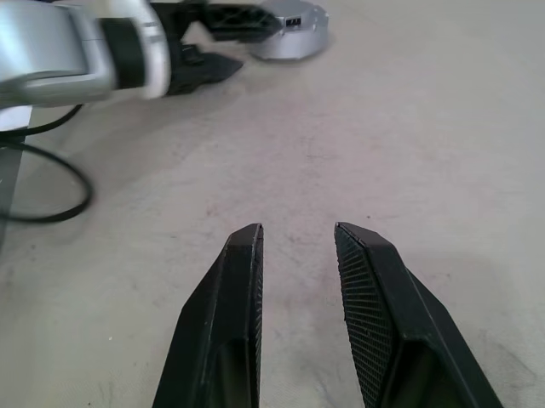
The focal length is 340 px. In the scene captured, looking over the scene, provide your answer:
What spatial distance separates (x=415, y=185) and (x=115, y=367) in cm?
19.8

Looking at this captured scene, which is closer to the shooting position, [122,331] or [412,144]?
[122,331]

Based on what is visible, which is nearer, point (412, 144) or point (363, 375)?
point (363, 375)

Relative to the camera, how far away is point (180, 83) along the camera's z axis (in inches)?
9.83

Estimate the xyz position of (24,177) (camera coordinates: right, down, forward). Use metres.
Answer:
(-0.175, -0.020, 0.237)

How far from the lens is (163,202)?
22.1cm

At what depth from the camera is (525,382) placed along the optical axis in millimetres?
141

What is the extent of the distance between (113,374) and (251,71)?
0.262m

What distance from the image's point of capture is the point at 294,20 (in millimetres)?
286

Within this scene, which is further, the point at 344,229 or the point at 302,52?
the point at 302,52

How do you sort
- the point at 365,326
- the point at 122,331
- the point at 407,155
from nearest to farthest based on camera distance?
the point at 365,326
the point at 122,331
the point at 407,155

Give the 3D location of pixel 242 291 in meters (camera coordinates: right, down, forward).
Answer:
(-0.005, 0.018, 0.067)

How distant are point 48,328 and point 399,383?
18.1 cm

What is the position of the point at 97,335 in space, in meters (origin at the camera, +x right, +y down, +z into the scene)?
(-0.087, 0.067, 0.170)

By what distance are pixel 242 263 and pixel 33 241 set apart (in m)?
0.196

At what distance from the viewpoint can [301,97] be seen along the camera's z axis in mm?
282

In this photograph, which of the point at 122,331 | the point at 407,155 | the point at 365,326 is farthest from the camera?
the point at 407,155

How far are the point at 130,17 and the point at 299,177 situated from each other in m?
0.154

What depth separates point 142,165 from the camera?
0.797 feet

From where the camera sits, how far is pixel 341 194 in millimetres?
215

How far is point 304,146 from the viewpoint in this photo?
244 millimetres

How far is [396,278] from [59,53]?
215 millimetres

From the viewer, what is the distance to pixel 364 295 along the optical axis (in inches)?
2.90
